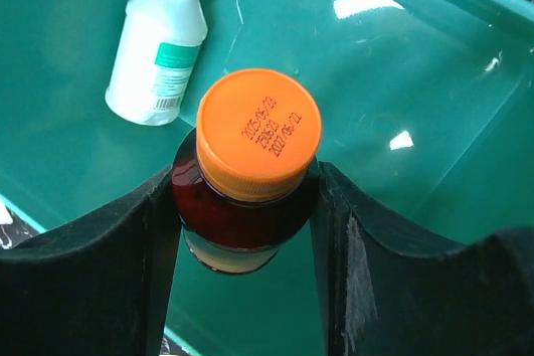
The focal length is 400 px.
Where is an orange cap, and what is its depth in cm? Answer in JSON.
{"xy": [259, 118], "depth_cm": 9.8}
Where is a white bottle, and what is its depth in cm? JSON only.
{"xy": [165, 25], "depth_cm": 21.2}
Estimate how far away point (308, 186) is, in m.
0.119
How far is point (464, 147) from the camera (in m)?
0.207
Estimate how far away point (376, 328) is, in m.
0.065
